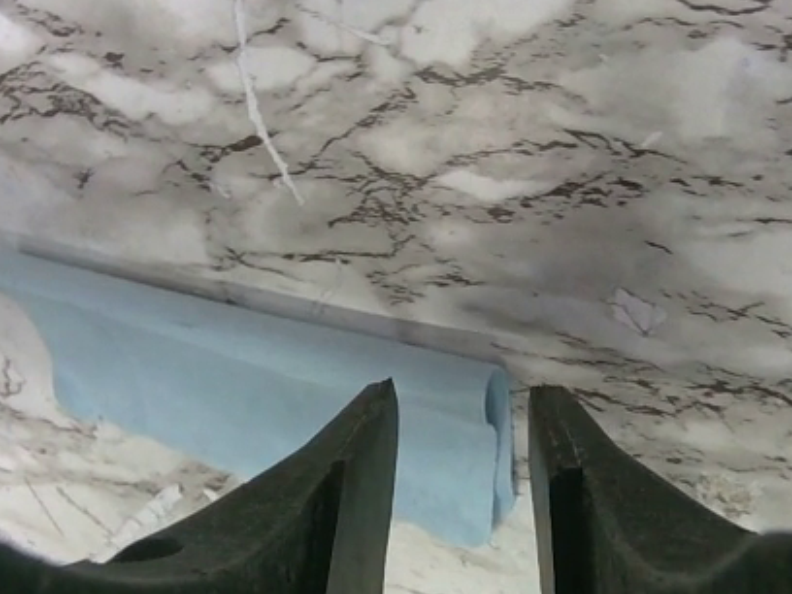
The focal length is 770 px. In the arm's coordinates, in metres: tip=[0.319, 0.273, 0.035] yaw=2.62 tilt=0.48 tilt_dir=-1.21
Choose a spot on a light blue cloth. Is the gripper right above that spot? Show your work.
Light blue cloth: at (231, 385)
Going straight down, the gripper lands at: (496, 342)
Error right in the picture ≈ -0.071 m
Error up in the picture ≈ -0.028 m
Picture right, in the arm's axes = (cos(yaw), sin(yaw)) = (cos(2.62), sin(2.62)) = (-0.867, 0.498)
Picture up, in the arm's axes = (-sin(yaw), cos(yaw)) = (-0.498, -0.867)
Move = error right · picture right + error up · picture up = -0.071 · (-0.867, 0.498) + (-0.028) · (-0.498, -0.867) = (0.076, -0.011) m
New position = tip + move = (0.319, 0.273) + (0.076, -0.011) = (0.395, 0.262) m
Length of the move = √(0.076² + (-0.011)²) = 0.077 m
Lined up (within 0.02 m)? 0.077 ≥ 0.02, so no
